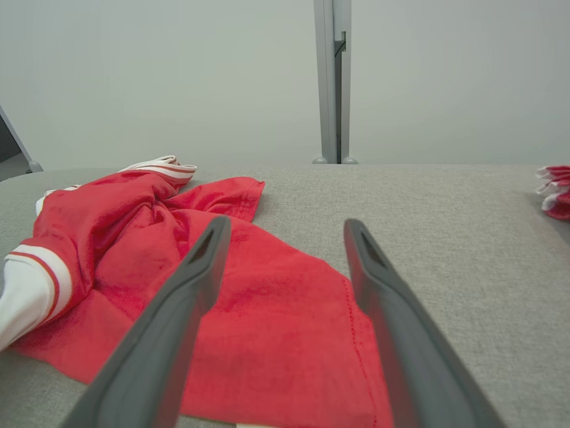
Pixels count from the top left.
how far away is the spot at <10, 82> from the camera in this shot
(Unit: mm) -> Looks like 786 millimeters.
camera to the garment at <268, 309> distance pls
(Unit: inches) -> Close to 6.8 inches.
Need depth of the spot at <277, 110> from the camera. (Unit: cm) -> The depth is 65.7 centimeters.
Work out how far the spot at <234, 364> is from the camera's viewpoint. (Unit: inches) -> 5.9 inches from the camera.
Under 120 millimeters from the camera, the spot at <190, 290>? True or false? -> true
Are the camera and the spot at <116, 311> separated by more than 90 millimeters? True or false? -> true
